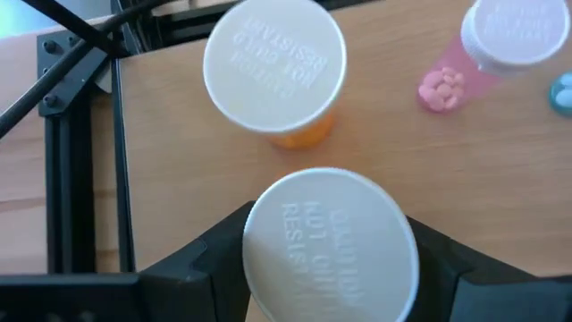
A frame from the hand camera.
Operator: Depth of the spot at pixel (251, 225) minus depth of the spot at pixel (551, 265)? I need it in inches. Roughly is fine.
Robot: -2 inches
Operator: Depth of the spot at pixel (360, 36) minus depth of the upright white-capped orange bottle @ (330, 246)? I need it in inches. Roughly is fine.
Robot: 3 inches
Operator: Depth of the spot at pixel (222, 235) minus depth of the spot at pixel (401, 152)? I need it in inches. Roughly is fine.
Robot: -3 inches
